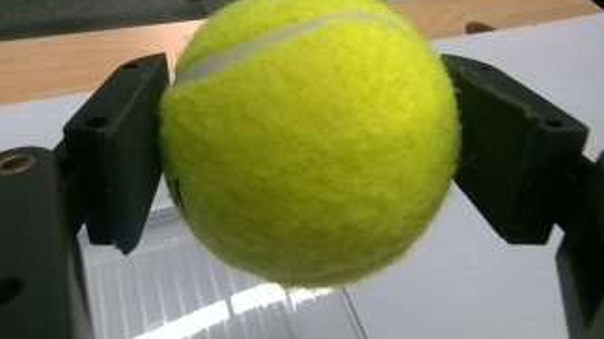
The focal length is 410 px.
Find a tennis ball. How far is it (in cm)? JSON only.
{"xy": [310, 123], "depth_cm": 7.4}
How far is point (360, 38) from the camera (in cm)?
7.9
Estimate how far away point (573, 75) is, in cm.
44.2
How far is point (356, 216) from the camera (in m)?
0.077
